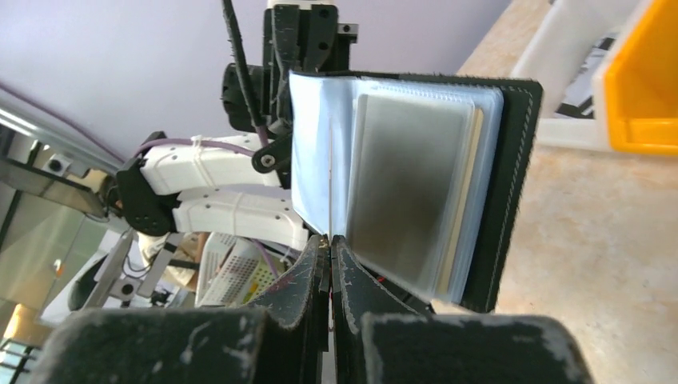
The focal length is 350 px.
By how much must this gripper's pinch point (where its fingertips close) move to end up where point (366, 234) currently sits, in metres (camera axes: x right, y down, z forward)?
(0.018, -0.001, 0.023)

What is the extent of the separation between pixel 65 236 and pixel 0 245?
596 millimetres

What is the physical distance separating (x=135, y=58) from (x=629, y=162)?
78.7 centimetres

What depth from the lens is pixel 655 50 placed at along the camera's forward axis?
0.276 meters

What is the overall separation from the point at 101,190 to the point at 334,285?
2.741 ft

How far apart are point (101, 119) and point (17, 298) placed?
4360mm

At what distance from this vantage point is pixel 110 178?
76.2 cm

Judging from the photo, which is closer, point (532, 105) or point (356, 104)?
point (532, 105)

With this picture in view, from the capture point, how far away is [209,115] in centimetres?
72.9

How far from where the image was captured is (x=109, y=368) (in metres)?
0.030

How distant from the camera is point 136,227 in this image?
48.8 centimetres

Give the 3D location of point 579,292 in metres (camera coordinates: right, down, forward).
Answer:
(0.206, 0.084, 0.294)

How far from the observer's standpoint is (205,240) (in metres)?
1.219

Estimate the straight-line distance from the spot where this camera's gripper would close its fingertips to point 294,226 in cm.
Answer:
34.5

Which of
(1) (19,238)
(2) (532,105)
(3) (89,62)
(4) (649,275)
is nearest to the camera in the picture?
(2) (532,105)

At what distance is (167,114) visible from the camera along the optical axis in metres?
0.723

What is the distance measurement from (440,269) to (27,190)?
88.5 centimetres

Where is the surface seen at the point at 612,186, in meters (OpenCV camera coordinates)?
(0.250, -0.008, 0.313)

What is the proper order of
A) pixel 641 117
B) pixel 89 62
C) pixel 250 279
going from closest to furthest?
pixel 641 117 < pixel 89 62 < pixel 250 279

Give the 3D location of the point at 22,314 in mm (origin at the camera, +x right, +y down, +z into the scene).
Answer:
(-3417, 1290, 3692)

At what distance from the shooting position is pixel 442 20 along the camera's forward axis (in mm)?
687

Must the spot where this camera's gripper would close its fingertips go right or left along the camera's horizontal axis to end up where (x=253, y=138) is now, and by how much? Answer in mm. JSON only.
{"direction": "left", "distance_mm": 102}

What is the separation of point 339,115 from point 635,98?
0.878 ft

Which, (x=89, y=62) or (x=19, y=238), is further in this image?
(x=19, y=238)

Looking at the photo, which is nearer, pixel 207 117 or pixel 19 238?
pixel 207 117

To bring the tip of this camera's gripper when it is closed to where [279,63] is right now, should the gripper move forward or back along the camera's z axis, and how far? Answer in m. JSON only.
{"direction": "forward", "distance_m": 0.094}

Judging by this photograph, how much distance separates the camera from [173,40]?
2.161 ft
